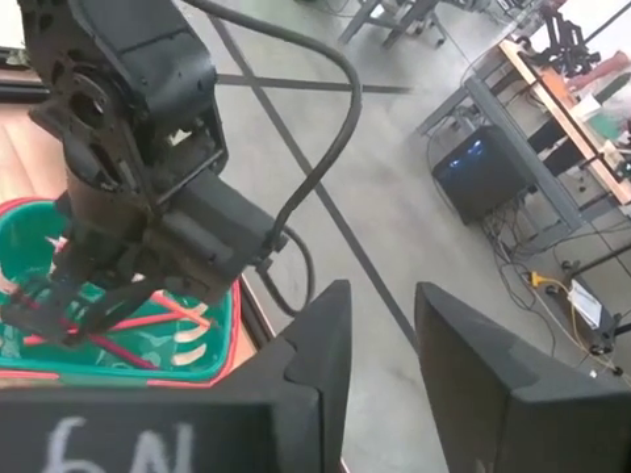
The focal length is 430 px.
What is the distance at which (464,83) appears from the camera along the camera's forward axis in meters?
2.983

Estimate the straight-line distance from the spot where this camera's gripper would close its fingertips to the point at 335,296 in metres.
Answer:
0.020

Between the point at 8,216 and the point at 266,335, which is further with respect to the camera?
the point at 266,335

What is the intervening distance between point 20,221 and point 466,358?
1.463 ft

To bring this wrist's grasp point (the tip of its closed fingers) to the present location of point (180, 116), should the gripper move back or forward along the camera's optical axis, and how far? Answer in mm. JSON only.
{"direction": "forward", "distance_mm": 131}

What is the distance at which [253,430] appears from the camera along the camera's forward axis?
0.117 feet

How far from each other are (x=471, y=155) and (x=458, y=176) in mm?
177

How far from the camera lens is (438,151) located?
3200mm

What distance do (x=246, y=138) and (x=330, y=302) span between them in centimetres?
212.3

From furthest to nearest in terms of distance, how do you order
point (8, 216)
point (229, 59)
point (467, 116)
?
point (467, 116) > point (229, 59) > point (8, 216)

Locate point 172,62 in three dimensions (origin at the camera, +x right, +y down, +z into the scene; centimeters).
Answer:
(-7.4, -9.1, 22.6)

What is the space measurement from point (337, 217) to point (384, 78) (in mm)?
1776

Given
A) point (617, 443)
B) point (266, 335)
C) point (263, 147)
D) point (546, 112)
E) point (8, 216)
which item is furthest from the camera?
point (546, 112)

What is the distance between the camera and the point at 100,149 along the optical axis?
0.777 feet

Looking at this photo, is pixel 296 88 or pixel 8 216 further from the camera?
pixel 296 88

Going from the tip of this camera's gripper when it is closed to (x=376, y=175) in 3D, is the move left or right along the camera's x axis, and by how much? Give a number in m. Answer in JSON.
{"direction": "right", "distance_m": 0.366}

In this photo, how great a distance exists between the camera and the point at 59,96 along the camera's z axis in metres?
0.218

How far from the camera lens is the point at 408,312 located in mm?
2125

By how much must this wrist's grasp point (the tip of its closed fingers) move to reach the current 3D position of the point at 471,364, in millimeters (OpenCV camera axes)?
(7, 3, -41)

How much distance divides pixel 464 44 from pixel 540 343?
3063mm

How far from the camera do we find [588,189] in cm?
269.6

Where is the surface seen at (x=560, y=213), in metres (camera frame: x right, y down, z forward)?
(1.638, -0.154, 2.709)

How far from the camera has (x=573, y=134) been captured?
2.504 metres

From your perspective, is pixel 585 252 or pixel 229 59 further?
pixel 585 252

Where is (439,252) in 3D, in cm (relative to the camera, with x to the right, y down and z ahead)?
(77.0, 10.1, 257.6)

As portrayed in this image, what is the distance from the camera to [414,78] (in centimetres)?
377.5

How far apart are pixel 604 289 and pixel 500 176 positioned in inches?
60.65
